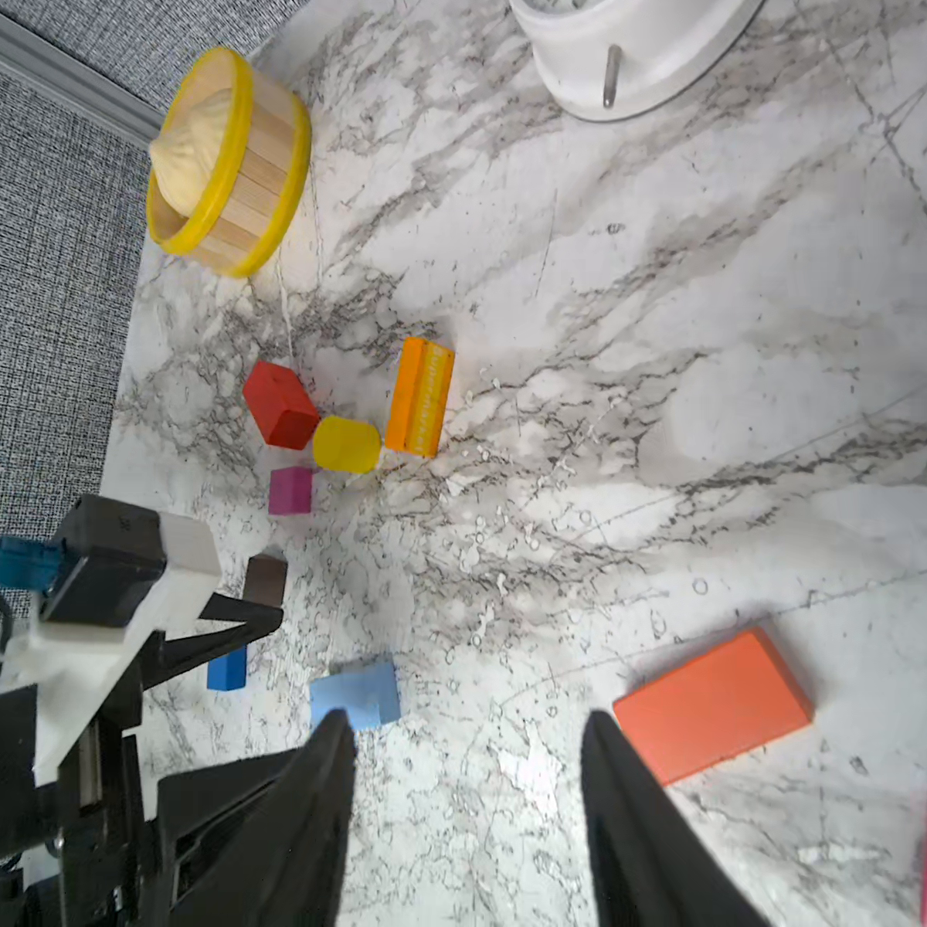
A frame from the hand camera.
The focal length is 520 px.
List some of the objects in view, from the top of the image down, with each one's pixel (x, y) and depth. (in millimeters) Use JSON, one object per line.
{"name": "yellow wooden basket", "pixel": [252, 193], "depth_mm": 408}
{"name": "yellow block", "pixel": [420, 395], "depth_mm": 279}
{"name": "red block", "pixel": [276, 399], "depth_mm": 355}
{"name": "yellow block", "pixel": [340, 444], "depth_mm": 302}
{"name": "purple cube", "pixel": [290, 487], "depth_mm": 355}
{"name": "blue block", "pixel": [368, 696], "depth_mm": 279}
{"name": "orange block", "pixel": [735, 698], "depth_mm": 174}

